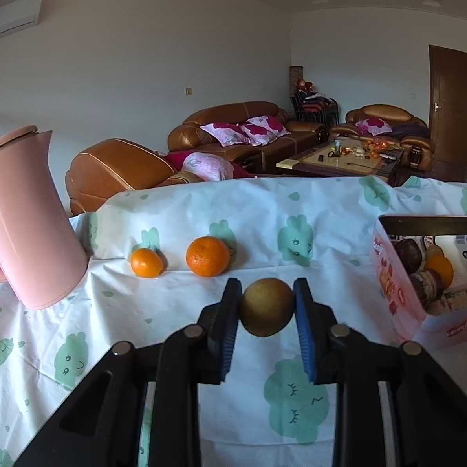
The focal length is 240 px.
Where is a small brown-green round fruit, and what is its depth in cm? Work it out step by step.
Pixel: (267, 304)
Endpoints: (243, 295), (290, 319)
Size in the image = sqrt((290 - 243)^2 + (319 - 295)^2) = 53 px
Actual size: about 2.5 cm
Distance = focal length * actual size / size in the image = 240 * 2.5 / 53 = 11.3 cm
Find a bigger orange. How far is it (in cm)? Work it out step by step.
Pixel: (208, 253)
Endpoints: (185, 256), (229, 256)
Size in the image = 229 - 185 = 44 px
Actual size: about 4.8 cm
Distance = focal length * actual size / size in the image = 240 * 4.8 / 44 = 26.2 cm
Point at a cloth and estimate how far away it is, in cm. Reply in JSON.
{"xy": [328, 216], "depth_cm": 28.1}
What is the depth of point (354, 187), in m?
0.29
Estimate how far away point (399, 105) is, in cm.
332.0
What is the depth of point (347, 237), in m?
0.28
